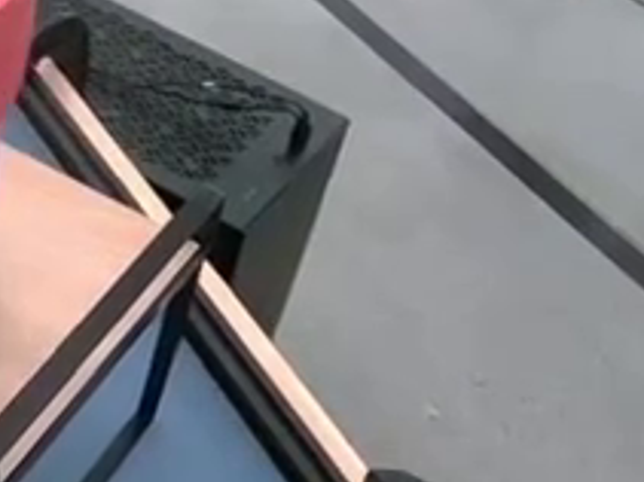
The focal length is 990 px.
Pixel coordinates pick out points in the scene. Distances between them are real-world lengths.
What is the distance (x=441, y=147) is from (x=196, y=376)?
190.3cm

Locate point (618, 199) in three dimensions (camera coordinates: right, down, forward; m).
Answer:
(0.638, -0.082, 2.438)

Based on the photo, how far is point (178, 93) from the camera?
1.231 metres

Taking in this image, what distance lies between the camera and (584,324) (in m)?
2.101

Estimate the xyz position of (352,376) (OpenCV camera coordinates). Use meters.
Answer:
(0.049, 0.249, 1.846)

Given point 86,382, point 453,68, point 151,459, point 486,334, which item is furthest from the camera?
point 453,68

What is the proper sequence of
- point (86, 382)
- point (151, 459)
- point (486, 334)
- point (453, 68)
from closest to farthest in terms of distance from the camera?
point (86, 382), point (151, 459), point (486, 334), point (453, 68)

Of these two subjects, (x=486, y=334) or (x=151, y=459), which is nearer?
(x=151, y=459)

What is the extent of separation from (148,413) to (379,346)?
4.569 ft

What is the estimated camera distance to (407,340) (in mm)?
1945

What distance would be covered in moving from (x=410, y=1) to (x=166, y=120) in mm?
1866

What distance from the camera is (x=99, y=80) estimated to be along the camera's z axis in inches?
47.97

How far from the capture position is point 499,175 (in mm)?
2405

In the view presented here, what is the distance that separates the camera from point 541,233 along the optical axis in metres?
2.286

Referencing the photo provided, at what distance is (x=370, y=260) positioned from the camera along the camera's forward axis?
2.087 meters

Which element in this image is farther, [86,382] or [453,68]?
[453,68]

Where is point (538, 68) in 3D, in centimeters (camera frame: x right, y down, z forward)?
(53.2, -43.5, 280.6)

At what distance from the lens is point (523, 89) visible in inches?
106.87

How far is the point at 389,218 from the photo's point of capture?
220.1 centimetres

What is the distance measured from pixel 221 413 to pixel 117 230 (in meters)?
0.183

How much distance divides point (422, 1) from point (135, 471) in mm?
2567

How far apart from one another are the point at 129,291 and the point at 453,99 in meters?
2.288
